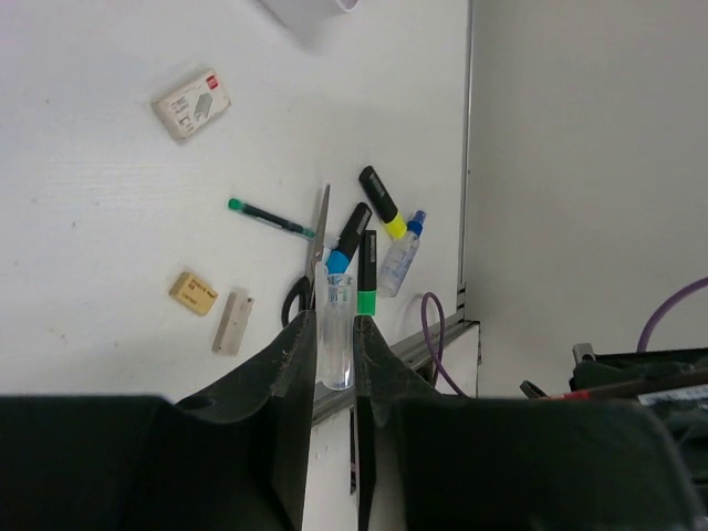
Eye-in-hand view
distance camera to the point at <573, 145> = 69.7 centimetres.
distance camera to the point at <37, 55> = 25.0 centimetres.
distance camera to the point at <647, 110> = 62.9 centimetres.
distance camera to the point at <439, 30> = 60.1 centimetres.
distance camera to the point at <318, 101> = 43.3 centimetres.
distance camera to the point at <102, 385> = 30.1 centimetres.
